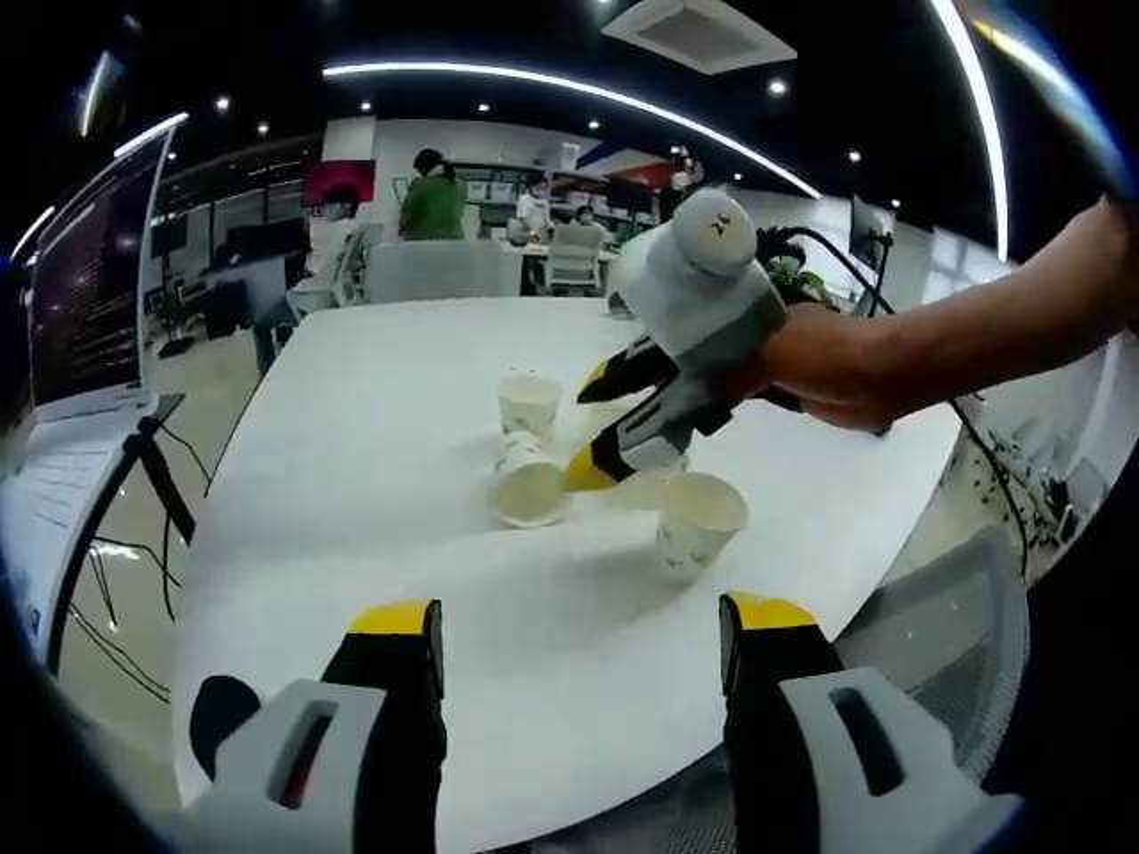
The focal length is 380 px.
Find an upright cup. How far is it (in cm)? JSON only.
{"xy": [527, 402], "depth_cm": 40.4}
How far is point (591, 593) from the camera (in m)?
0.301
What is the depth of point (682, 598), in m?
0.303
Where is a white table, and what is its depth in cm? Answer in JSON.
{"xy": [339, 481], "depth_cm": 36.5}
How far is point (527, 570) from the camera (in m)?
0.314
